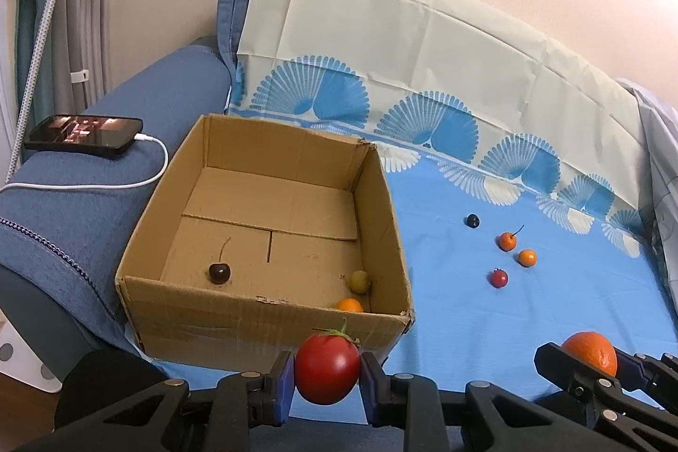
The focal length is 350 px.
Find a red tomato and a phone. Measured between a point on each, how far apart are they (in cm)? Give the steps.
Red tomato: pixel (328, 368), depth ≈ 13.1 cm
Phone: pixel (85, 129), depth ≈ 32.3 cm
Gap across the image ≈ 36.6 cm
Depth gap = 32.3 - 13.1 = 19.2 cm
Straight-line distance = √(gap across the image² + depth gap²) = √(36.6² + 19.2²) = 41.3 cm
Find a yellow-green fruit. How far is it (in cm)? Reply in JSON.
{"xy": [360, 281], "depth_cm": 43.6}
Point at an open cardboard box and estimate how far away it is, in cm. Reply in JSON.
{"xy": [263, 321], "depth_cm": 30.6}
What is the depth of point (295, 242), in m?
0.49
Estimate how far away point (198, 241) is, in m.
0.44
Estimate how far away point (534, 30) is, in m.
0.59
